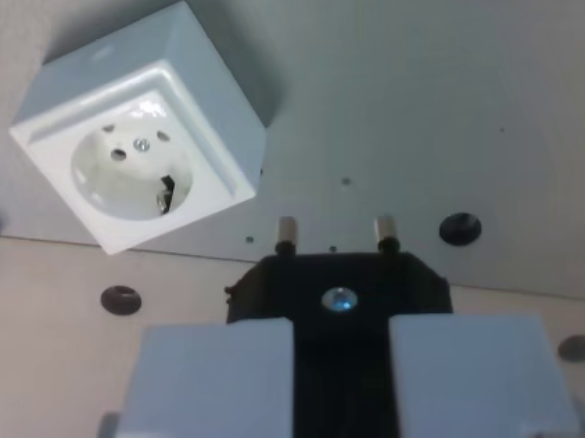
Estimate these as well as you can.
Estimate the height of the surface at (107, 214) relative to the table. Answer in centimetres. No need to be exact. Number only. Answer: 5
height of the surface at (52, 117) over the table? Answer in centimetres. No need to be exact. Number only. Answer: 5
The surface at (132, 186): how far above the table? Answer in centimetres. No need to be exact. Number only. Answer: 4
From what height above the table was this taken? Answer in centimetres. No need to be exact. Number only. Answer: 28
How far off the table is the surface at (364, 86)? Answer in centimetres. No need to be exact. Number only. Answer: 0
